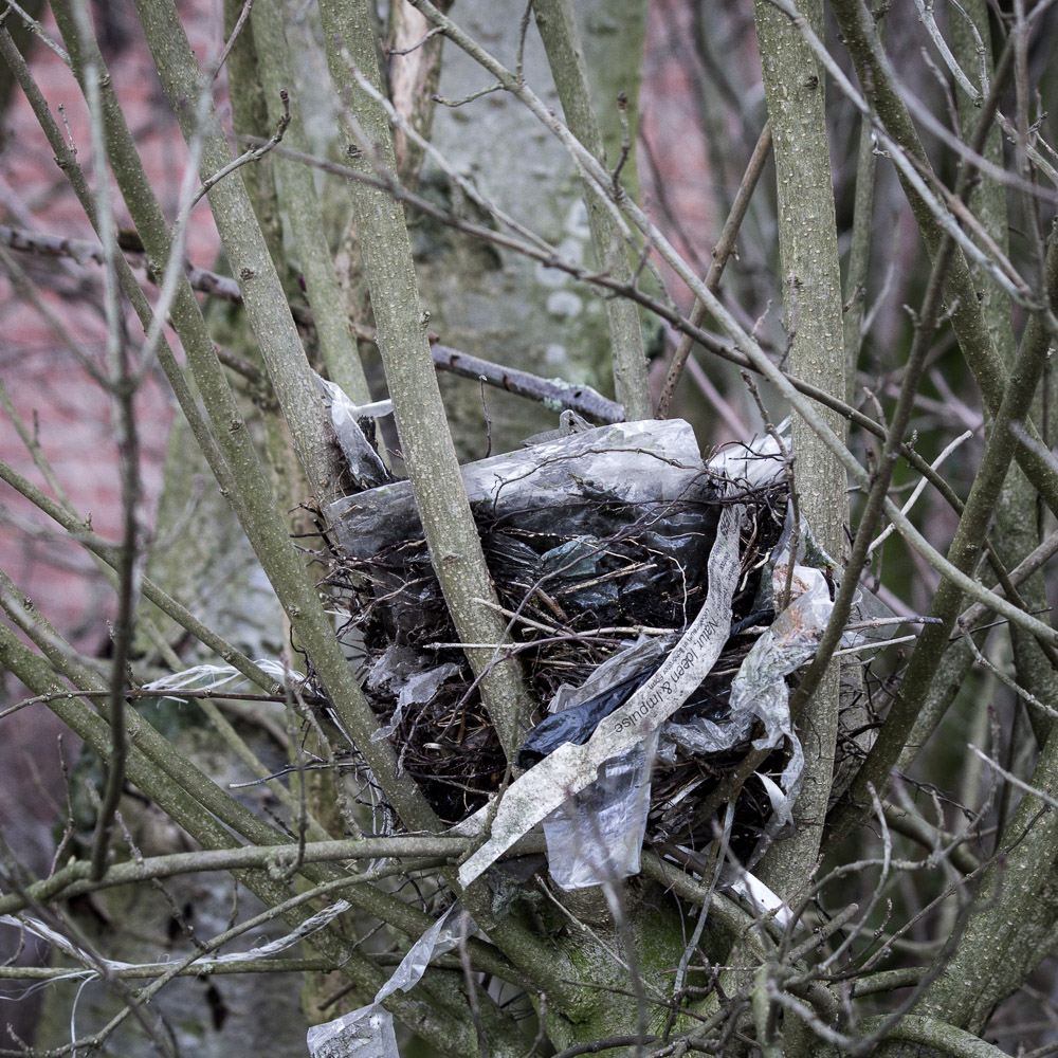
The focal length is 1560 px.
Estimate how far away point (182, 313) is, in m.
0.557
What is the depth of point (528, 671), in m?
0.600
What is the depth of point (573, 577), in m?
0.607
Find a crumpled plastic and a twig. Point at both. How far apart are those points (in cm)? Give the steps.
Crumpled plastic: at (622, 721), depth ≈ 55.1 cm
Twig: at (249, 153), depth ≈ 54.8 cm
Difference across the image ≈ 23.9 cm
Depth difference = 55.1 − 54.8 = 0.3 cm
Straight-line distance = √(difference across the image² + depth difference²) = √(23.9² + 0.3²) = 23.9 cm
